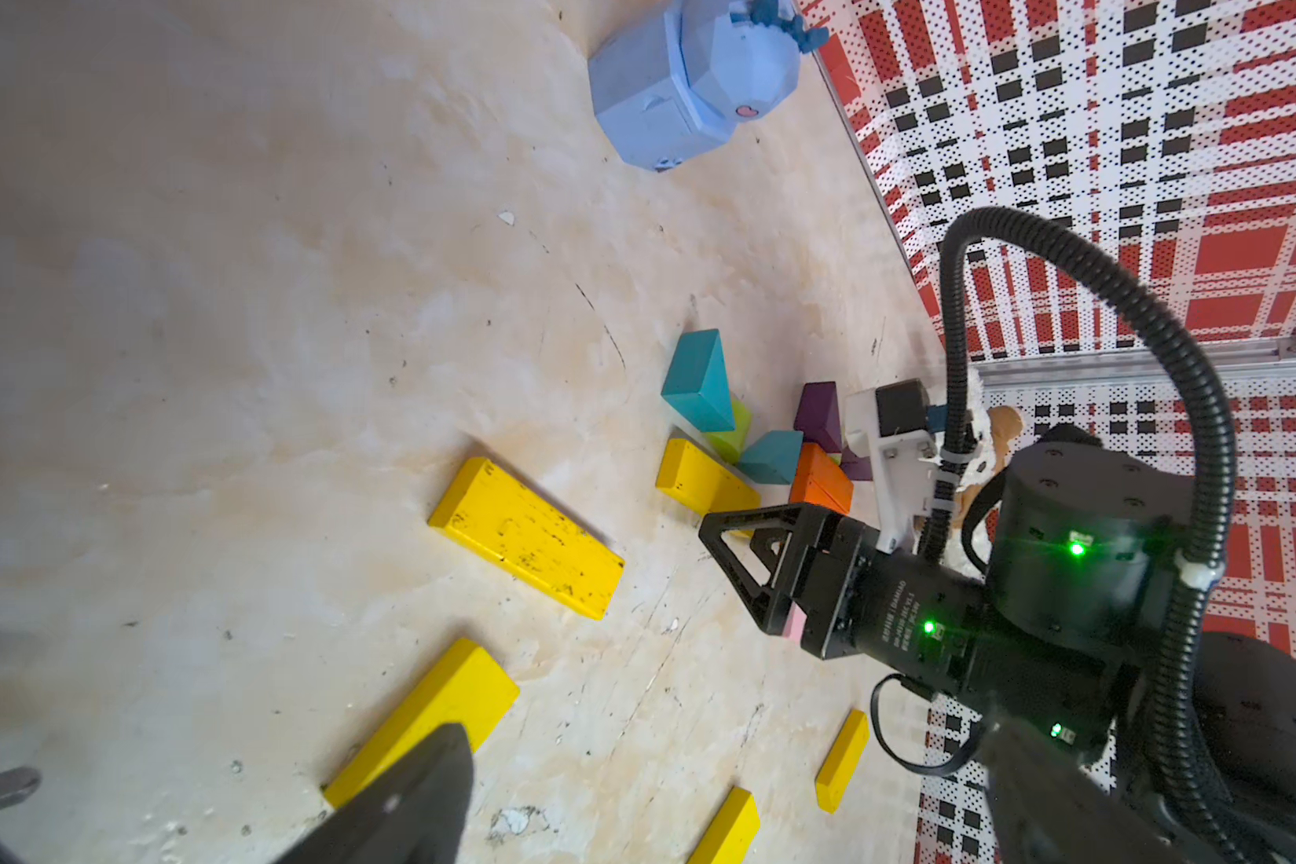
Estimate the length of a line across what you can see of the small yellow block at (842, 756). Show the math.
Actual size ≈ 9.2 cm
Edge pixels: (820, 807), (862, 713)
Size in the image = sqrt((862 - 820)^2 + (807 - 713)^2) = 103 px
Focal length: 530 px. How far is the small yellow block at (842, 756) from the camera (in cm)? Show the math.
Depth = focal length * actual size / size in the image = 530 * 9.2 / 103 = 47.3 cm
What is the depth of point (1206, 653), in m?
0.224
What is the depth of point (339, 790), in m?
0.175
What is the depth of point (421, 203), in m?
0.202
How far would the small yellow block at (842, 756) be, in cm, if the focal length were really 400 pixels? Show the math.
Depth = focal length * actual size / size in the image = 400 * 9.2 / 103 = 35.7 cm
